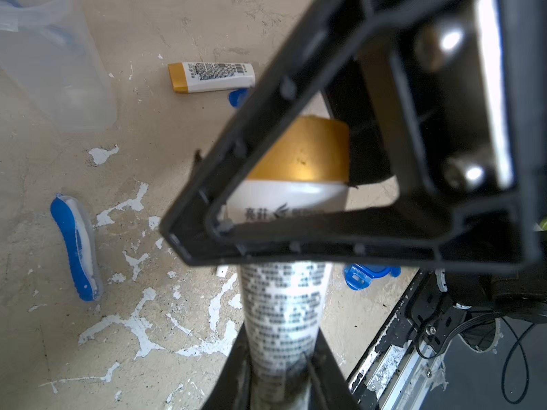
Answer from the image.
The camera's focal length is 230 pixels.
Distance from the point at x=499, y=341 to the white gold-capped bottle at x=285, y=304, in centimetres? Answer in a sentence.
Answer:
The segment joining the white gold-capped bottle at x=285, y=304 and the point at x=499, y=341 has a length of 49.2cm.
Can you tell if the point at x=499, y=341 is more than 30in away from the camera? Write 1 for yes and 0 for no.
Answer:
0
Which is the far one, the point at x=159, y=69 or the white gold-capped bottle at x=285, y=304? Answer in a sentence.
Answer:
Comparing the white gold-capped bottle at x=285, y=304 and the point at x=159, y=69, the more distant object is the point at x=159, y=69.
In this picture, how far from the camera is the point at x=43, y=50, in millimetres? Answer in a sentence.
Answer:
From the lens, the point at x=43, y=50 is about 179mm away.
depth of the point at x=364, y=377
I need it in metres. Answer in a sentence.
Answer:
The camera sees the point at x=364, y=377 at a depth of 0.287m.
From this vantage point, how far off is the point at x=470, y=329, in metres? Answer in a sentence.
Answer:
The distance from the camera to the point at x=470, y=329 is 0.347m.
